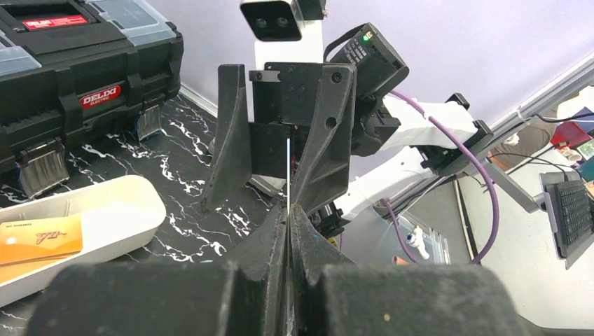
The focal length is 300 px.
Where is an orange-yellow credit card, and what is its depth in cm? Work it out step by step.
Location: (36, 239)
Opposite edges: (38, 219), (42, 258)
Size in the image = sqrt((42 - 38)^2 + (258 - 219)^2) = 39 px
True size ≈ 5.4 cm
Distance = focal length * true size / size in the image = 300 * 5.4 / 39 = 41.5 cm
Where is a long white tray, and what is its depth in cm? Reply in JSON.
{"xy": [120, 206], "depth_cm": 54.0}
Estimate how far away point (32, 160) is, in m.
0.434
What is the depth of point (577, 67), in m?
0.606
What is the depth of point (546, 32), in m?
0.598
